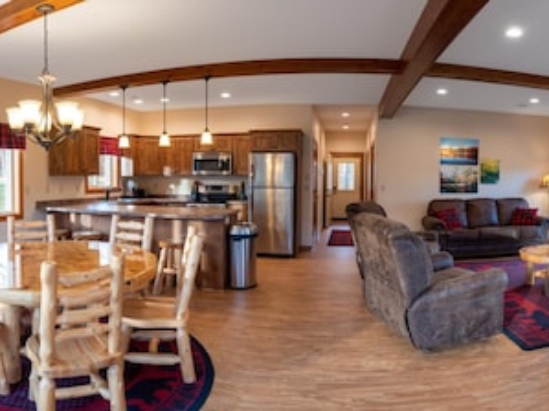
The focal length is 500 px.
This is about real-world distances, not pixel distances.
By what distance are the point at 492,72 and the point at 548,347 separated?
321 cm

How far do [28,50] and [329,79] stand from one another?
3076mm

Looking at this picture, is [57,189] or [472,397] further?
[57,189]

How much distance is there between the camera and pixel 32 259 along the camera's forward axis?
3.29 meters

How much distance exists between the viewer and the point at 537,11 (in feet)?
11.5

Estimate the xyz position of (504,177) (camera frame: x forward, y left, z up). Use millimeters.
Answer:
(8057, -3952, 490)

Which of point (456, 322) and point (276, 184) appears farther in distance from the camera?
point (276, 184)

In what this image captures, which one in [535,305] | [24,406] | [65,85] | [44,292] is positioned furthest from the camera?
[65,85]

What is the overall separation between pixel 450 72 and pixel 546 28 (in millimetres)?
1278

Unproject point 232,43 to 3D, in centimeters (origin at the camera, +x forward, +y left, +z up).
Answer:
(466, 35, 148)

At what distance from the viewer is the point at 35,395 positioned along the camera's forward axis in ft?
8.69

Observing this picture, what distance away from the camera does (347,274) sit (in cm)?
596

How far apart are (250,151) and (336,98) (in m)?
1.65

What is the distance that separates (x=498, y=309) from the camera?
3433 mm

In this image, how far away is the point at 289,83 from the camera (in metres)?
6.30

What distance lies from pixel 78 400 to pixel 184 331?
62cm

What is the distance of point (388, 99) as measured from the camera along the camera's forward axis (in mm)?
6269

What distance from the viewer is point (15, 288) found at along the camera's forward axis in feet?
8.24

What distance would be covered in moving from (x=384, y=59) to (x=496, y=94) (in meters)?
2.61

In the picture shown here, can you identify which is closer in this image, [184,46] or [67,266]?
[67,266]

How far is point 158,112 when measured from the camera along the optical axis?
867cm

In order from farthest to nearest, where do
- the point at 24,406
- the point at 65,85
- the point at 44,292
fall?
the point at 65,85 → the point at 24,406 → the point at 44,292

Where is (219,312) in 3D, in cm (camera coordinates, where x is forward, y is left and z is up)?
(443, 44, -93)
